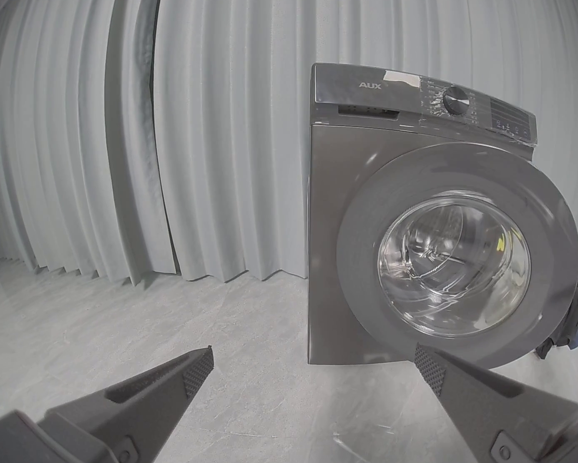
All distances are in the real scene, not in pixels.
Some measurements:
- How far from pixel x=383, y=221 is pixel x=408, y=56? A rough figure will do.
- 0.90 meters
- Which is the closer of the two, pixel x=209, y=249 or pixel x=208, y=130?
- pixel x=208, y=130
- Distance from camera: which is greater, pixel x=383, y=221 or pixel x=349, y=67?
- pixel x=383, y=221
- Distance of pixel x=408, y=56 from the lens? A rough figure will do.
- 0.74 meters
- Any idea how far pixel x=209, y=249 is from pixel x=349, y=67? A rough figure will do.
- 1.00 meters
